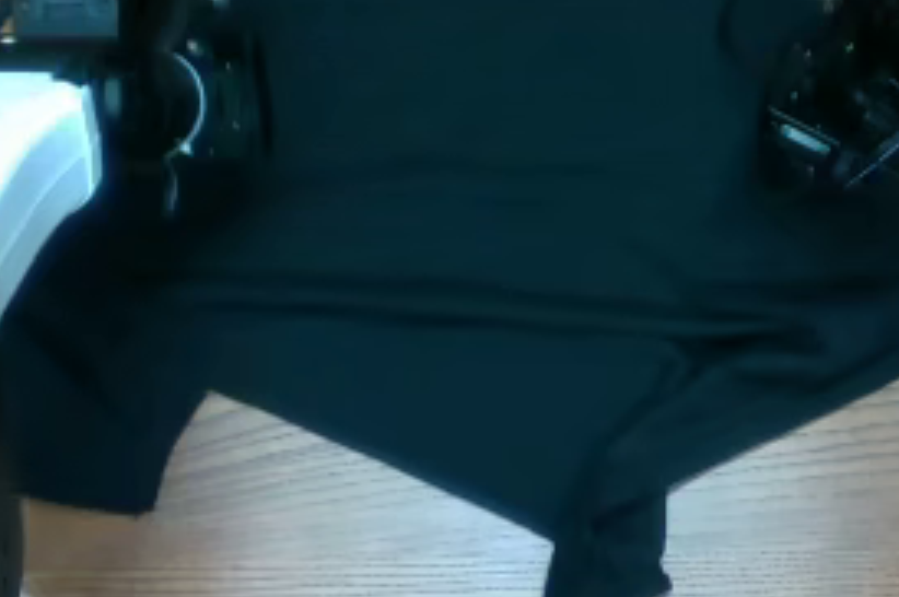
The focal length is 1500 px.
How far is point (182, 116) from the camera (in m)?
0.784
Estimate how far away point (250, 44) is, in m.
0.815
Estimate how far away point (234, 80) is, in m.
0.817
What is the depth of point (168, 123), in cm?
77.4
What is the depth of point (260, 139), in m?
0.813
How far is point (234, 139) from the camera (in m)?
0.818
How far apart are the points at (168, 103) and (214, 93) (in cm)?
4.9
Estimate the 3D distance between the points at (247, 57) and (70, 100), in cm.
20.3
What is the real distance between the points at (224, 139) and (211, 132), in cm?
0.9
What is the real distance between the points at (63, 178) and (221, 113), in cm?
20.9
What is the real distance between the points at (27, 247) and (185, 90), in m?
0.217
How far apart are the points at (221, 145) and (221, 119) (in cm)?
1.4
